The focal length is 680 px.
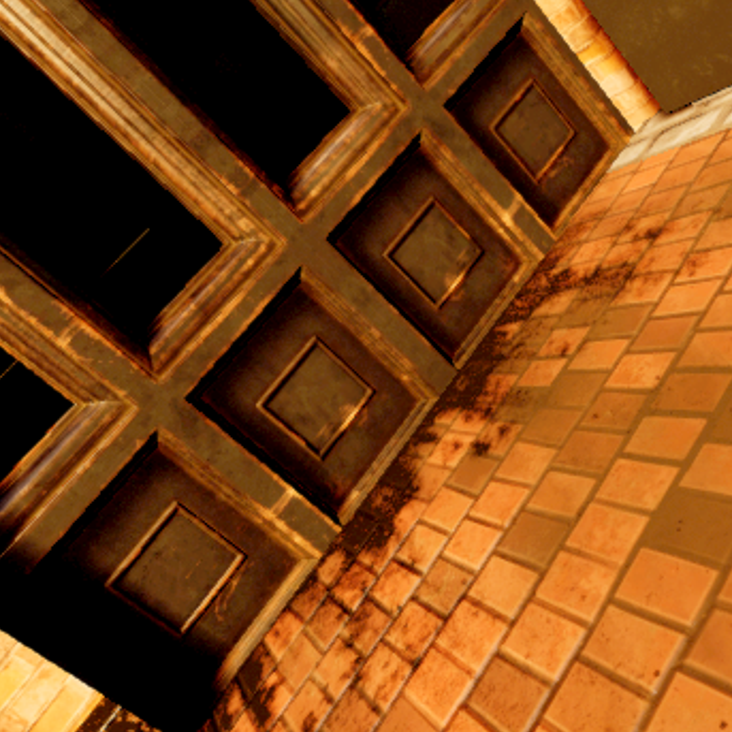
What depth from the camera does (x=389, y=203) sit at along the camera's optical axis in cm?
259

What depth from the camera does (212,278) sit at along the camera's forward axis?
234 cm

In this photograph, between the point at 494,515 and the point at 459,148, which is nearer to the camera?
the point at 494,515

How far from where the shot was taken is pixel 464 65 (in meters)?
2.66

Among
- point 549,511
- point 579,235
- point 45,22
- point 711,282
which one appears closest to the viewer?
point 549,511

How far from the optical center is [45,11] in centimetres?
208

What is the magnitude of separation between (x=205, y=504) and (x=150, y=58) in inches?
58.5

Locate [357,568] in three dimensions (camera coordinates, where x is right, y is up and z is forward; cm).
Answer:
(-2, -62, 212)

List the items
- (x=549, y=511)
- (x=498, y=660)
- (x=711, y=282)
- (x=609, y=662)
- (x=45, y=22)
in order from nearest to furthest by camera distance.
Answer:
1. (x=609, y=662)
2. (x=498, y=660)
3. (x=549, y=511)
4. (x=711, y=282)
5. (x=45, y=22)

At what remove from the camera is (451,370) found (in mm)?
2617

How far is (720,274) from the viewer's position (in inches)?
69.9

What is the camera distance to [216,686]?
229 cm

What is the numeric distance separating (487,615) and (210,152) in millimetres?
1665

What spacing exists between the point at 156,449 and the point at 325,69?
1.51 meters

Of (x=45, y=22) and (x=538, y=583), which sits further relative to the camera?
(x=45, y=22)

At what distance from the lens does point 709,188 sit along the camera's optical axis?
2.14 m

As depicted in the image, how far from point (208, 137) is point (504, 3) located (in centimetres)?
138

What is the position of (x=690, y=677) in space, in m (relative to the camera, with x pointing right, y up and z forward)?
(0.52, -0.50, 1.10)

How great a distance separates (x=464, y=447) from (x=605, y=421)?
0.54m

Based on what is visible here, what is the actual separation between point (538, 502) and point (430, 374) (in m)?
0.96

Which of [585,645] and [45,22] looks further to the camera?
[45,22]

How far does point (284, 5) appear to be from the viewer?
2446mm

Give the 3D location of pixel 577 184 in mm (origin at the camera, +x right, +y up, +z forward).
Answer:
(924, 791, 2939)
